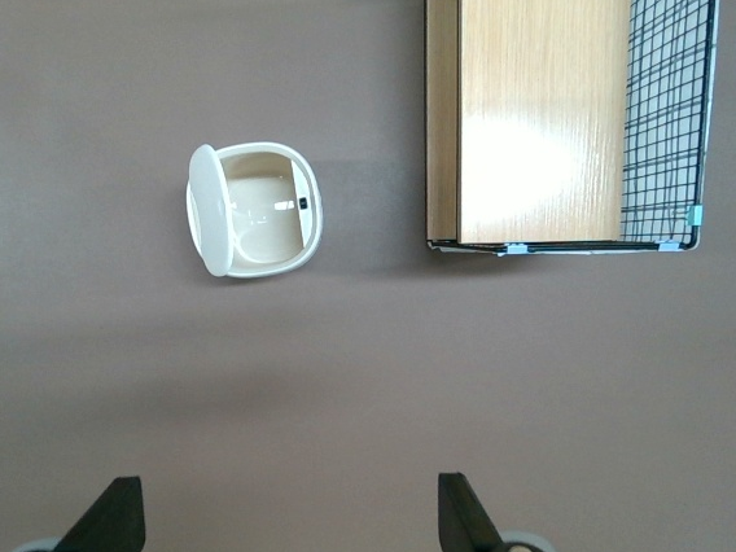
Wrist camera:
Distance from the claw tips to the lid seen at 207,182 is estimated at 13.7in.
